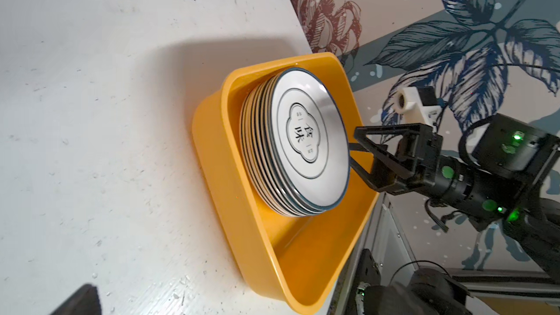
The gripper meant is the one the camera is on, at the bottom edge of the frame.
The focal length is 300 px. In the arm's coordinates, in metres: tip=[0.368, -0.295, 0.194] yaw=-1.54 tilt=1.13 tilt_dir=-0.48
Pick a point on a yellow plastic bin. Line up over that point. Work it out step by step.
Yellow plastic bin: pixel (292, 253)
Going straight down, the gripper lands at: (53, 288)
Offset right in the image ≈ 0.276 m
Offset up in the image ≈ 0.034 m
Image right, in the arm's axes = (cos(yaw), sin(yaw)) = (cos(-1.54), sin(-1.54)) = (0.031, -1.000)
Image up, in the arm's axes = (-sin(yaw), cos(yaw)) = (1.000, 0.031)
Move = offset right · image right + offset up · image up = 0.276 · (0.031, -1.000) + 0.034 · (1.000, 0.031) = (0.043, -0.275) m
Target = tip + move = (0.368, -0.295) + (0.043, -0.275) = (0.411, -0.570) m
Distance to move = √(0.043² + (-0.275)²) = 0.278 m
Lined up before moving (within 0.02 m)? 0.278 ≥ 0.02, so no
